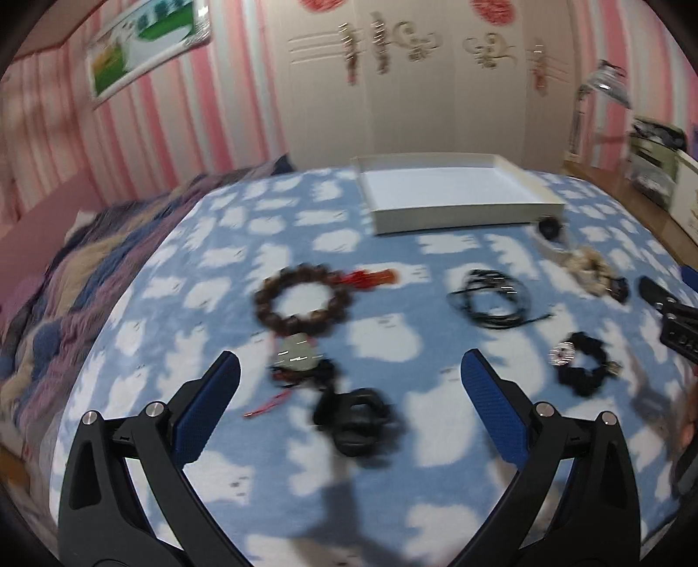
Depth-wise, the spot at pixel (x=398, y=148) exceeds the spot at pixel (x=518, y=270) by 86 cm.
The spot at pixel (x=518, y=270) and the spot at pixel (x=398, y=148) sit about 104 cm from each other.
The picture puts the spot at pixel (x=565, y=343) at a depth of 17 cm.
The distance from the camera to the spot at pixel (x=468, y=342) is 21 cm.
